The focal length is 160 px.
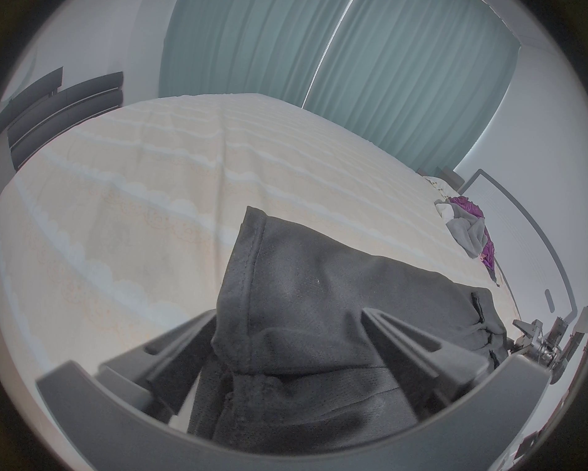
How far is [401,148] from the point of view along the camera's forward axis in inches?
49.09

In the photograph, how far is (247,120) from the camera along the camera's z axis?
317mm

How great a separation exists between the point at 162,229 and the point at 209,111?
358mm

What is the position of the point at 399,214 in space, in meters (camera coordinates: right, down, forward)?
(0.200, -0.040, 0.271)

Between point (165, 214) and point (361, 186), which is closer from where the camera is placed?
point (165, 214)

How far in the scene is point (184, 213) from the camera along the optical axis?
0.11 m

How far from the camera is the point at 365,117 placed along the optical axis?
113.2cm

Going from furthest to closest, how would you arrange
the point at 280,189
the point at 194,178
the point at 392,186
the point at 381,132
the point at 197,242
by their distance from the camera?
the point at 381,132 → the point at 392,186 → the point at 280,189 → the point at 194,178 → the point at 197,242

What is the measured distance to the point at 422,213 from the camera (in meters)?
0.36

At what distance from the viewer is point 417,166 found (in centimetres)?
133.5

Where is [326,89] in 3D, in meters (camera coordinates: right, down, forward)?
(0.268, -1.205, 1.022)

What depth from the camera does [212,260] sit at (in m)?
0.10

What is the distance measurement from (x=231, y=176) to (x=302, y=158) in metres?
0.15

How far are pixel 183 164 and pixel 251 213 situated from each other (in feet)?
0.36

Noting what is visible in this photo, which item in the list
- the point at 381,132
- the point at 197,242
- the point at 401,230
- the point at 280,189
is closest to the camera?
the point at 197,242

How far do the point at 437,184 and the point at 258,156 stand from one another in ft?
4.91

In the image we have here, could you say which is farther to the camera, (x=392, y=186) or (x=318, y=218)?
(x=392, y=186)

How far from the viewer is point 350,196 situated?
23.3 centimetres

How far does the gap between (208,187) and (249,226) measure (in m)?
0.07

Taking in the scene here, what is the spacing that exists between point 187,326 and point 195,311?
1.1 centimetres

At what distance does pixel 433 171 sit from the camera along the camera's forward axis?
1320mm

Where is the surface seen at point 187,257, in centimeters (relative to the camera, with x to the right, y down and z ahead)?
(-7.0, 1.5, 9.3)

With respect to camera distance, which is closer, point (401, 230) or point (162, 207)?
point (162, 207)
